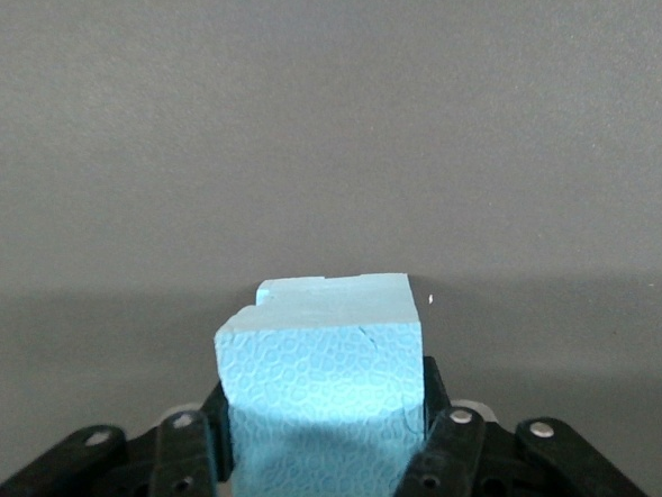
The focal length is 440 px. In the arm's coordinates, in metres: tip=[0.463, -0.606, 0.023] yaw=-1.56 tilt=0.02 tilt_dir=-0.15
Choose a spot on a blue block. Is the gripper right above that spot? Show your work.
Blue block: pixel (320, 390)
Spot straight below the gripper: (335, 396)
Offset right in the image ≈ -0.002 m
Offset up in the image ≈ 0.019 m
Image right, in the arm's axes = (cos(yaw), sin(yaw)) = (cos(-1.56), sin(-1.56)) = (0.011, -1.000)
Image up, in the arm's axes = (-sin(yaw), cos(yaw)) = (1.000, 0.011)
Move = offset right * image right + offset up * image up = -0.002 * (0.011, -1.000) + 0.019 * (1.000, 0.011) = (0.019, 0.002) m
Goal = tip + move = (0.463, -0.606) + (0.019, 0.002) = (0.482, -0.604) m
Length of the move = sqrt(0.019^2 + 0.002^2) = 0.019 m
Lined up (within 0.02 m)? 0.019 < 0.02, so yes
